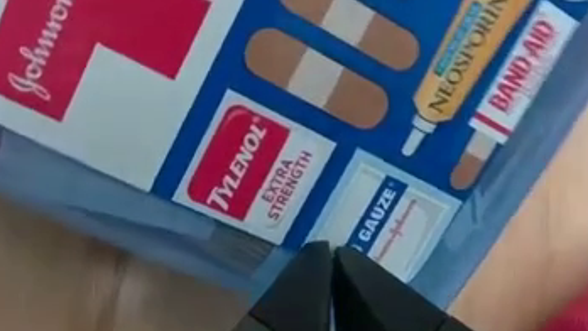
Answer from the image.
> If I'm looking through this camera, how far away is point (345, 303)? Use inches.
around 3.4 in
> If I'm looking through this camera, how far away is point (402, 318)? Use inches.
around 2.9 in
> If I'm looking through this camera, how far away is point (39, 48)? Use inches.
around 3.6 in
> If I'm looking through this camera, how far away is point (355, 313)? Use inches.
around 3.2 in
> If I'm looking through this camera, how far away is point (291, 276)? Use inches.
around 3.5 in
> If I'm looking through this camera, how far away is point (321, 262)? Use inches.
around 3.8 in
